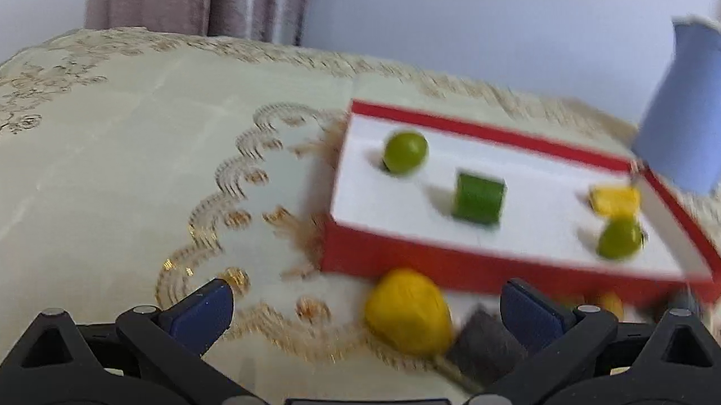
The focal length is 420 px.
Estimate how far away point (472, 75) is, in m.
1.170
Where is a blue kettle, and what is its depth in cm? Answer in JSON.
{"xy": [691, 129], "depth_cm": 43.8}
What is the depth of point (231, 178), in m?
0.287
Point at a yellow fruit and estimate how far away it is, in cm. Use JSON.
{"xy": [406, 312], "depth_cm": 18.5}
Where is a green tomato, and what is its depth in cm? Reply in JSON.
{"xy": [406, 146], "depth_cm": 31.3}
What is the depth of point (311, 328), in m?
0.193
